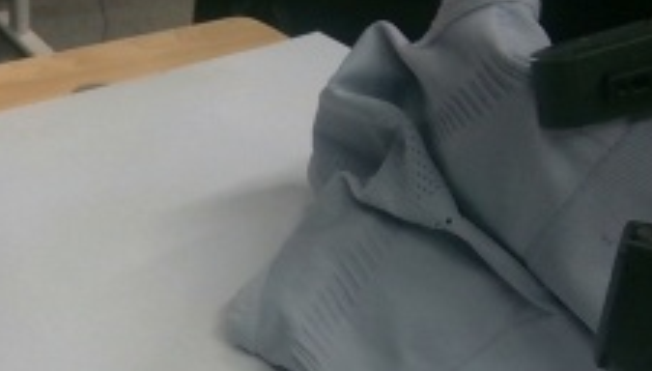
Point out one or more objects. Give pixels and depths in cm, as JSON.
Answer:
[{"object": "garment", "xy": [456, 291], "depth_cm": 29.2}]

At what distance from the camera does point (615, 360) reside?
8.9cm

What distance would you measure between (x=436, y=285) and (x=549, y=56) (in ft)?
0.381

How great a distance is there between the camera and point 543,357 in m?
0.289

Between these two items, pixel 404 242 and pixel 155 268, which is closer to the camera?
pixel 404 242

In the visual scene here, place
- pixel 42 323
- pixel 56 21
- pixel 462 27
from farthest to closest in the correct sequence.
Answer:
pixel 56 21 → pixel 42 323 → pixel 462 27

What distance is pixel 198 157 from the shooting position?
42.2 cm

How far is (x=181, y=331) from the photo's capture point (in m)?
0.299

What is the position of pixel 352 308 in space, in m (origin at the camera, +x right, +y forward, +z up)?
(0.011, 0.291, -0.057)

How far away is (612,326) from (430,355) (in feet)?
0.662

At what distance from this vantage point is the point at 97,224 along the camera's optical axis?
34.3cm

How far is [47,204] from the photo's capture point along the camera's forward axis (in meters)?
0.345

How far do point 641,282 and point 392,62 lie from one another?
8.40 inches

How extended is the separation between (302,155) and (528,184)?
0.772 ft

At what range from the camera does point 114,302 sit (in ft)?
0.992

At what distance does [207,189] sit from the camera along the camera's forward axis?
39.7cm

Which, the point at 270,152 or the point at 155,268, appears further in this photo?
the point at 270,152

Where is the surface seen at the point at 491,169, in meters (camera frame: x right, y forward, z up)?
(0.061, 0.252, 0.006)
